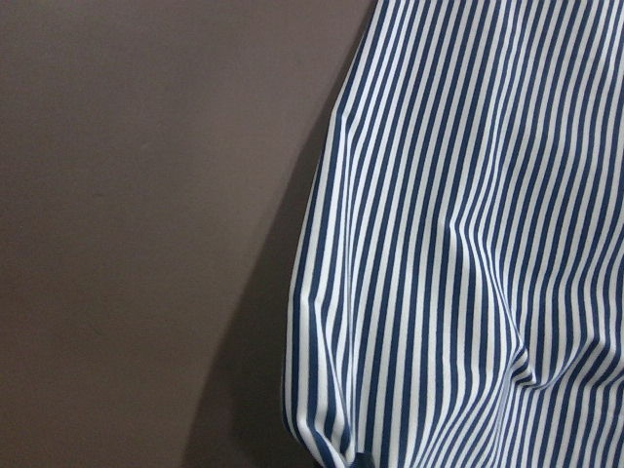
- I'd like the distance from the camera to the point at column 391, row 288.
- Roughly 22.4cm from the viewpoint.
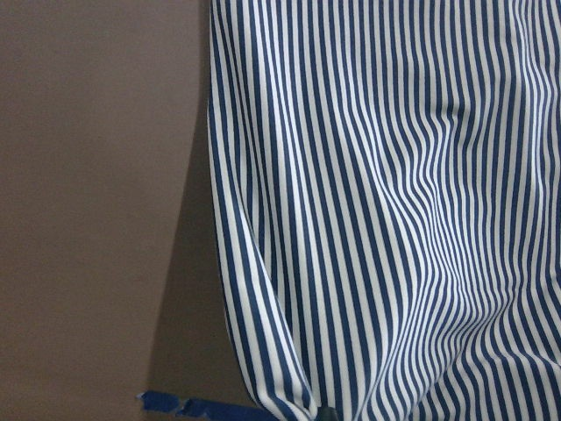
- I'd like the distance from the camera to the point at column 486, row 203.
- Roughly 24.6cm from the viewpoint.
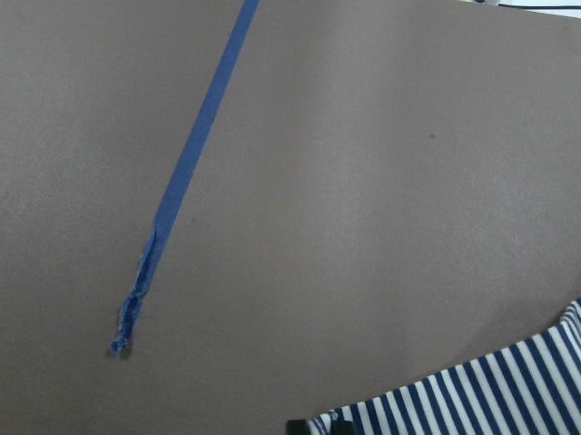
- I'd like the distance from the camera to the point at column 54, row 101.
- Roughly 23.6cm from the viewpoint.
